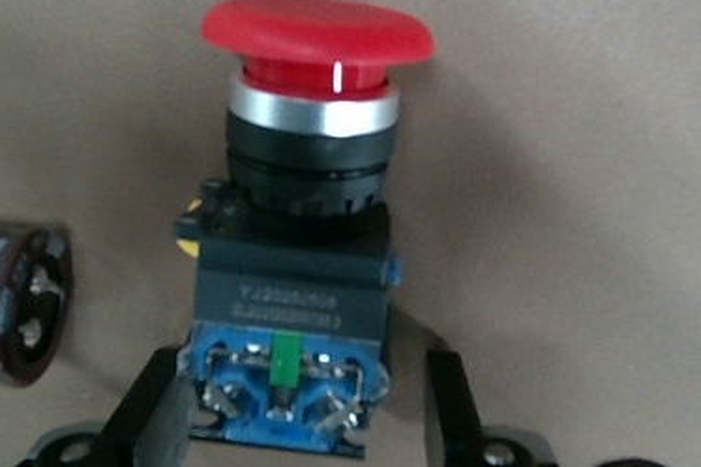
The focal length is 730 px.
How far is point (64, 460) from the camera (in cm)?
11.3
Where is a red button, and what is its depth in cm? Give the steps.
Position in the image: (325, 49)
Edges: (206, 40), (428, 56)
Size in the image = √((428 - 206)² + (56 - 40)²) = 223 px
Actual size ≈ 3.7 cm
Distance from the camera = focal length · actual size / size in the image = 730 · 3.7 / 223 = 12.1 cm
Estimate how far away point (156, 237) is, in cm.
14.8
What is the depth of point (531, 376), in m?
0.153
